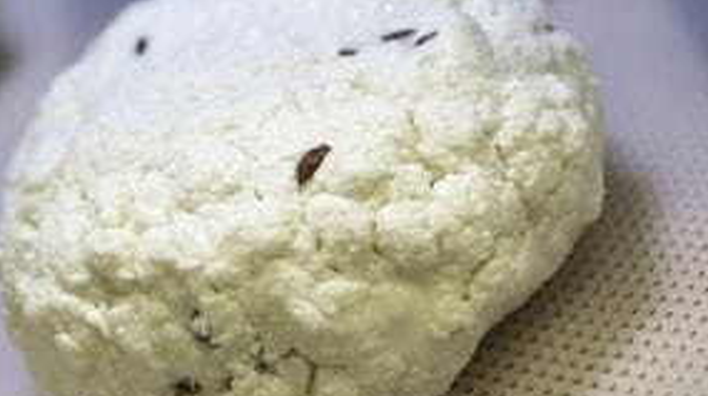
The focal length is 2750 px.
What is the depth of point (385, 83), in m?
0.34
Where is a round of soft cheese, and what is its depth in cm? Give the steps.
Location: (295, 190)
Endpoints: (11, 334), (574, 46)
Apparent span = sqrt((574 - 11)**2 + (334 - 46)**2) = 632 px
Physical span ~ 7.7 cm
Distance = focal length * physical span / apparent span = 2750 * 7.7 / 632 = 33.5 cm
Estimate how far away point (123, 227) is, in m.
0.34
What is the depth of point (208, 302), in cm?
32.6
